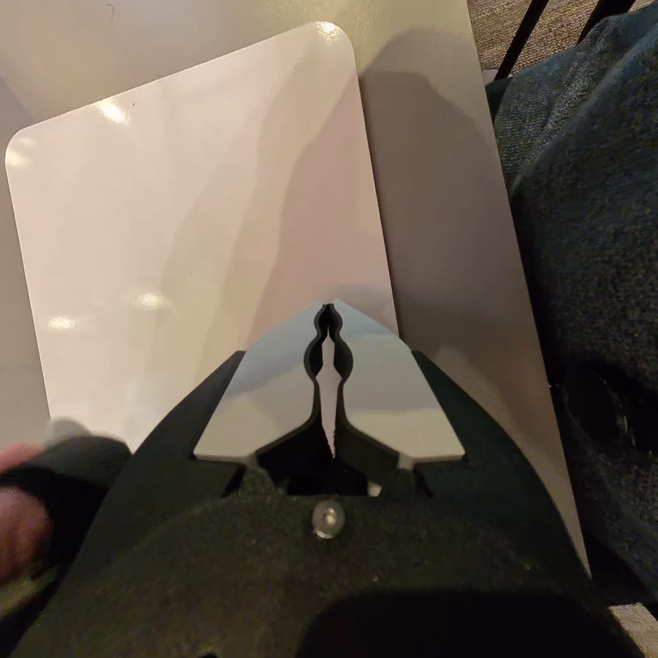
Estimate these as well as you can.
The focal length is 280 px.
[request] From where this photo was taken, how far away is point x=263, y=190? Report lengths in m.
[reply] 0.148 m.
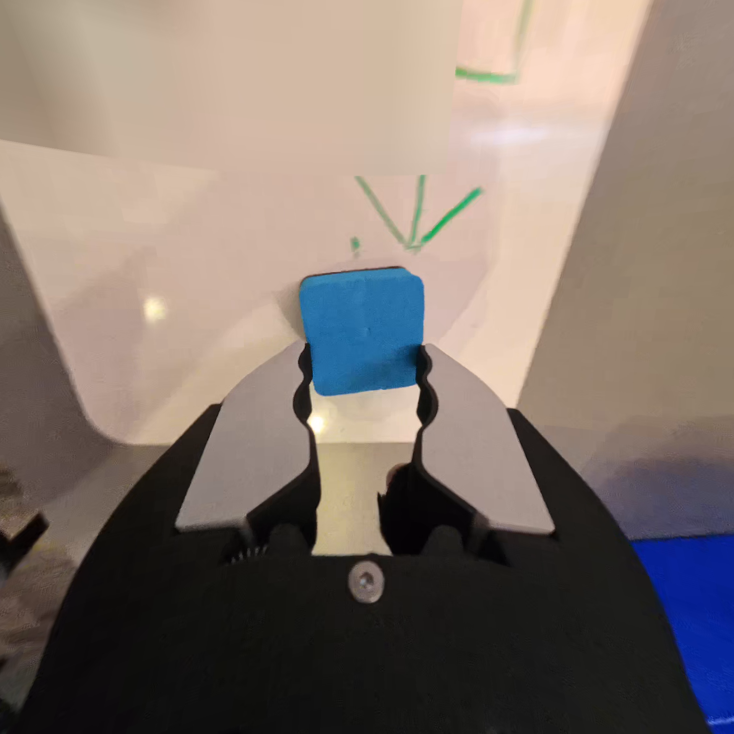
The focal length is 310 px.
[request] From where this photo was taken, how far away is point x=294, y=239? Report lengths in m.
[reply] 0.129 m.
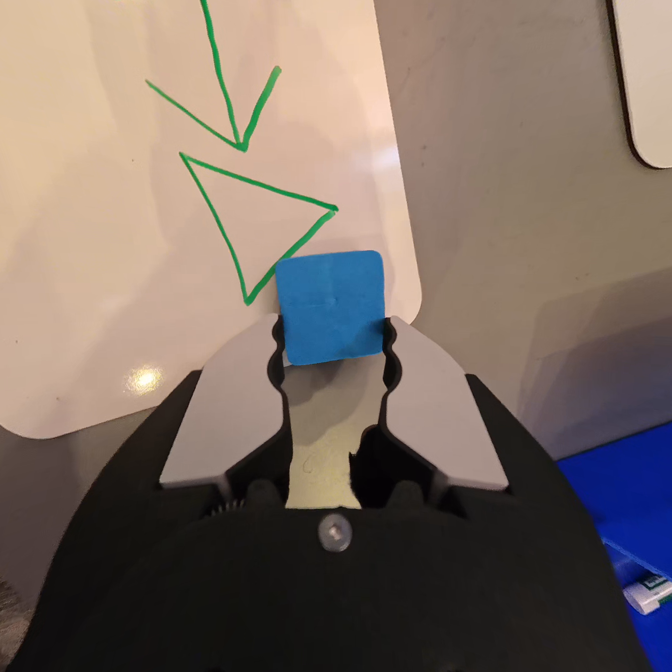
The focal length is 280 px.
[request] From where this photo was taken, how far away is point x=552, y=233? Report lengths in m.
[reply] 0.166 m.
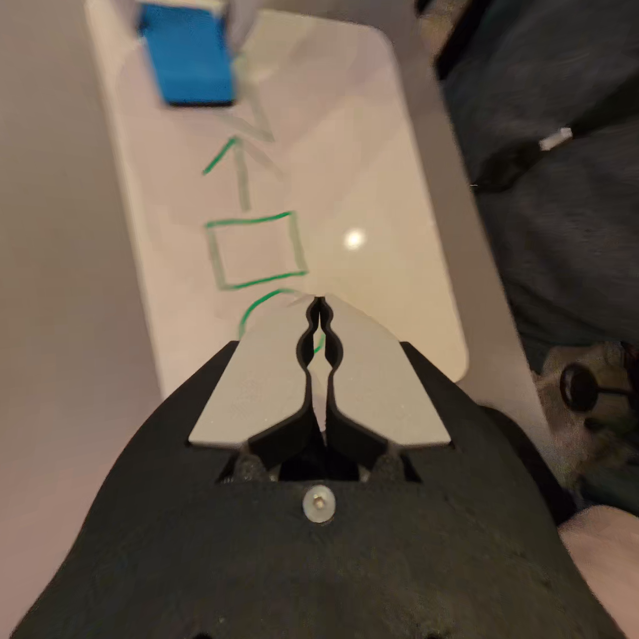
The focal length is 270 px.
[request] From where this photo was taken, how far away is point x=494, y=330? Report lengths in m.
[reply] 0.246 m.
